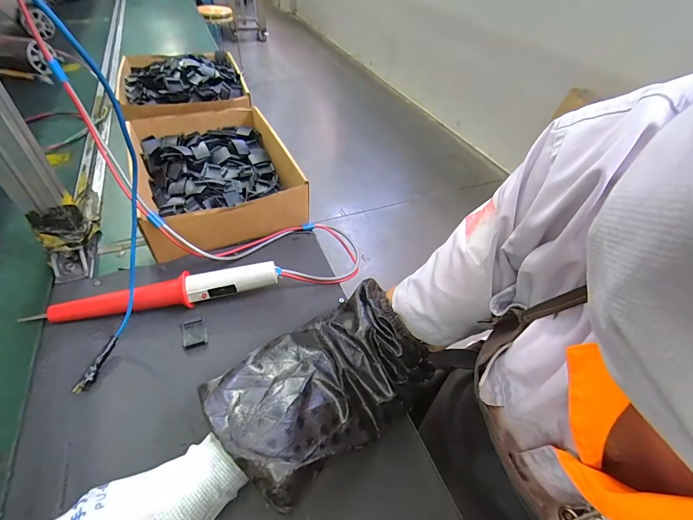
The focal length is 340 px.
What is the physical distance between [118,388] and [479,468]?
37.2cm

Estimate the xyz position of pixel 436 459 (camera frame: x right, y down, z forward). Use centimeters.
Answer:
(9.7, 21.4, 38.0)

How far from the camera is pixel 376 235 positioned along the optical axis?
5.473ft

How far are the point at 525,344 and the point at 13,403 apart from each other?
1.509 ft

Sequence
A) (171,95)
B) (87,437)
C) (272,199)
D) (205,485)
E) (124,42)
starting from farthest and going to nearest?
1. (124,42)
2. (171,95)
3. (272,199)
4. (87,437)
5. (205,485)

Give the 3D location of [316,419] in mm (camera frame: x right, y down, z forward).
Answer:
(-26, 136, 300)

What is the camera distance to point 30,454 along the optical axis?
31.1 cm

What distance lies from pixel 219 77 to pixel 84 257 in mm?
488

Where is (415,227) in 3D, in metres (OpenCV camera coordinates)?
(0.353, -0.170, 1.756)

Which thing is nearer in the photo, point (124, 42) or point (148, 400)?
point (148, 400)

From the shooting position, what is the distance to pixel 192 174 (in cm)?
57.7

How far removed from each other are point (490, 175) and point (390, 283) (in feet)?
3.435

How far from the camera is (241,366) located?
332 mm

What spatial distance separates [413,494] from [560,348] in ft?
0.649

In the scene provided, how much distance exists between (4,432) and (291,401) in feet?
0.885

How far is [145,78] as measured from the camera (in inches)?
27.74

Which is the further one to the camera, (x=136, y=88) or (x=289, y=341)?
(x=136, y=88)

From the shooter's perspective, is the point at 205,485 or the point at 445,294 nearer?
the point at 205,485

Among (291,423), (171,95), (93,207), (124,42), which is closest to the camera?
(291,423)

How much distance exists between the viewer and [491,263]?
0.261m

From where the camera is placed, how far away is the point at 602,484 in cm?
18.4

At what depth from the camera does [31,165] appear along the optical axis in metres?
0.373

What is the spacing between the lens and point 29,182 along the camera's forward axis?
0.383 m
